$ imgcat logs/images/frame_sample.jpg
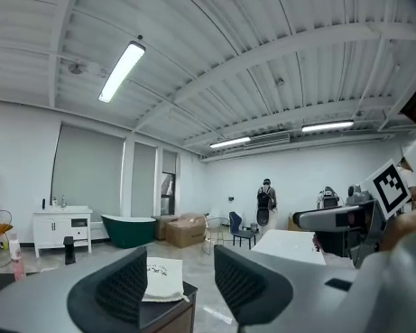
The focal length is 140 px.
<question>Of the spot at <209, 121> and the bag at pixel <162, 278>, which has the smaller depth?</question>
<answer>The bag at pixel <162, 278> is closest.</answer>
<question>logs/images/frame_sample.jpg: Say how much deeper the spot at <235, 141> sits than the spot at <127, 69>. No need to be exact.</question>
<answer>Roughly 2.4 m.</answer>
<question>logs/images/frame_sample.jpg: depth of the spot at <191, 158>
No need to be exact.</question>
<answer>The depth is 4.9 m.</answer>
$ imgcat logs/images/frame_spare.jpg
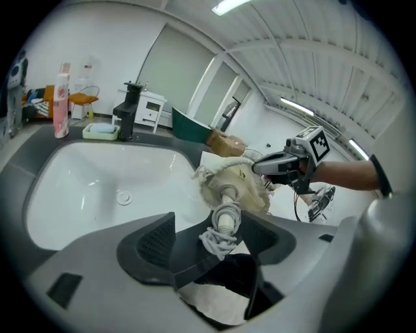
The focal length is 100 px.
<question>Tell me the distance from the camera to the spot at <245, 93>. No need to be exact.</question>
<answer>Somewhere near 3.1 m.</answer>
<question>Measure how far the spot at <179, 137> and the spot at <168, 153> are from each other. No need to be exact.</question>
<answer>They're about 2.2 m apart.</answer>
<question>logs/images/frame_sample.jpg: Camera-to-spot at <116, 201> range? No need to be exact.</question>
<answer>Close to 2.6 m.</answer>
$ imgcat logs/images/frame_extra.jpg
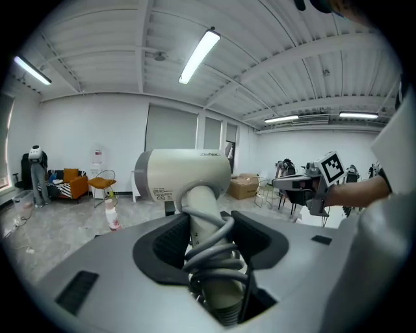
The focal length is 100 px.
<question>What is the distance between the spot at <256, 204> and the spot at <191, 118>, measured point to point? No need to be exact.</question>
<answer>Best guess: 3.2 m.</answer>
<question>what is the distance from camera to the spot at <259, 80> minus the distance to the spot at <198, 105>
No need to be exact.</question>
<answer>My estimate is -1.1 m.</answer>
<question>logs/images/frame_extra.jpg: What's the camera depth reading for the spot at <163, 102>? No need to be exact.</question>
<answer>2.4 m.</answer>
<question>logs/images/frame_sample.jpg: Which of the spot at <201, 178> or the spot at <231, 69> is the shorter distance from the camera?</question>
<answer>It looks like the spot at <231, 69> is nearer.</answer>
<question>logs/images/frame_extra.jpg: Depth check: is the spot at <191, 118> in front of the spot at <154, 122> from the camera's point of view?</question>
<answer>No</answer>
